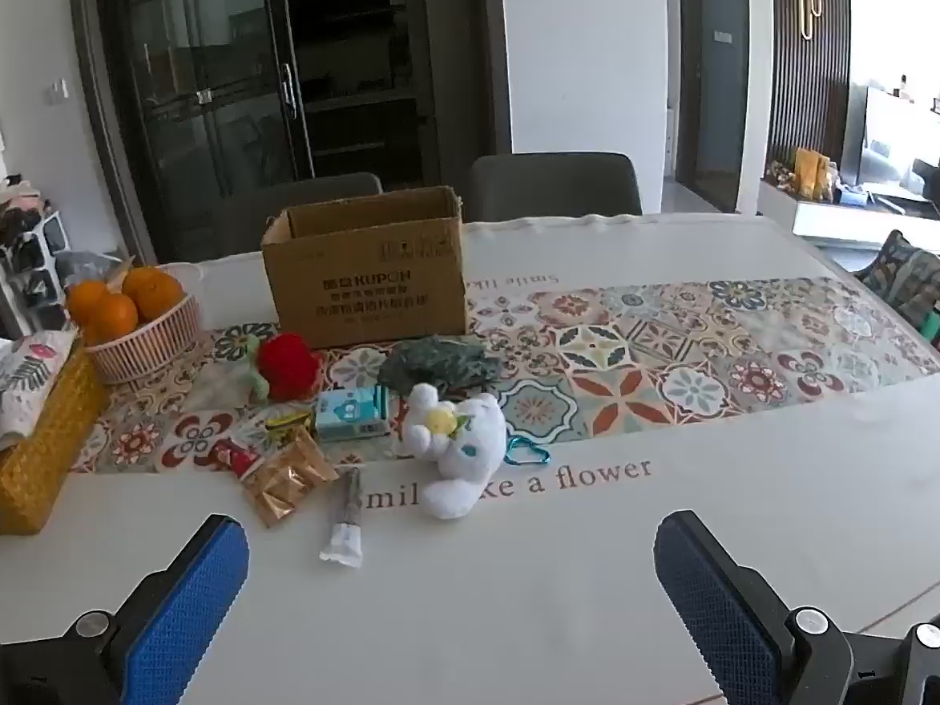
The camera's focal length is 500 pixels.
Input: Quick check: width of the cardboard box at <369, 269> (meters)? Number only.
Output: 0.228
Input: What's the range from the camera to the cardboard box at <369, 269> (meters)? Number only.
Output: 0.556
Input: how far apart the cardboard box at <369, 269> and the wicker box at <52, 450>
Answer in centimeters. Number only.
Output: 44.9
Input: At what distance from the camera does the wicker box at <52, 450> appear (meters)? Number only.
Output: 0.442
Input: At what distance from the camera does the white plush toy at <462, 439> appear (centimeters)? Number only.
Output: 40.9
